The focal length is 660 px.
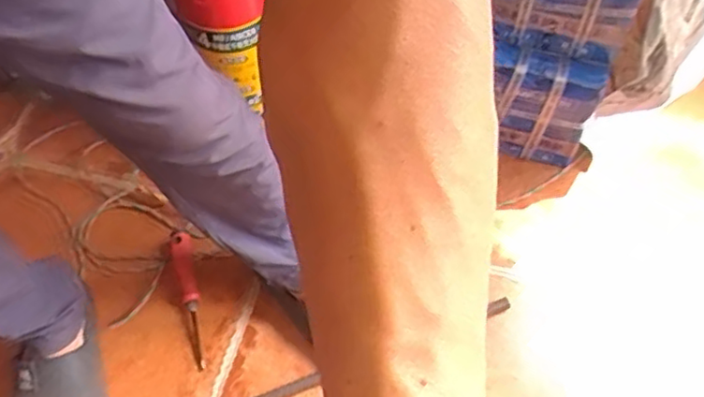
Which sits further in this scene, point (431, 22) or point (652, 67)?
point (652, 67)

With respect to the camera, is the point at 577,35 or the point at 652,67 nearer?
the point at 577,35

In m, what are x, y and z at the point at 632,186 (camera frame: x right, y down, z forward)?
(0.443, -0.018, 1.040)

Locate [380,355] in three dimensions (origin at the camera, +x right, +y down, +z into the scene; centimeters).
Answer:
(0.8, 4.7, 19.5)

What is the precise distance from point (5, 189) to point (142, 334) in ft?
1.144

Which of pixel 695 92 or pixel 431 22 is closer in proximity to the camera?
pixel 431 22

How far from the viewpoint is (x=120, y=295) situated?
0.967 metres

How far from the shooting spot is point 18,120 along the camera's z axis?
1.120 m

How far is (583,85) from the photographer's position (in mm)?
883

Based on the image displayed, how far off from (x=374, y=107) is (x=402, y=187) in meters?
0.026

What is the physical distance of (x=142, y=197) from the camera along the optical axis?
3.364ft

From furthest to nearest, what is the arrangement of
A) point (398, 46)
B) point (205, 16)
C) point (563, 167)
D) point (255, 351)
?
point (563, 167), point (255, 351), point (205, 16), point (398, 46)

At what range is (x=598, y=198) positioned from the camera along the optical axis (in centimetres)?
106.3

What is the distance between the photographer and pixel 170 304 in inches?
37.49

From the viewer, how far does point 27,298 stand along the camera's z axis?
750 mm

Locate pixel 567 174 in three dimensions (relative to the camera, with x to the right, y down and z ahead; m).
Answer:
(0.338, -0.037, 1.030)

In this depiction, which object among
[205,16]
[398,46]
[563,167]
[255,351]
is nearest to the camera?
[398,46]

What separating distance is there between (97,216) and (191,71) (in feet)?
1.730

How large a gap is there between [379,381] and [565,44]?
78.1 centimetres

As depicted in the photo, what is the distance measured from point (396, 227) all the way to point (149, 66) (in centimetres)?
39.2

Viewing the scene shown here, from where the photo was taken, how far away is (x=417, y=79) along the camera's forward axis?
19.7cm

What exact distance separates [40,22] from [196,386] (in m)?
0.564

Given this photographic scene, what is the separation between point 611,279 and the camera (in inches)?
41.93
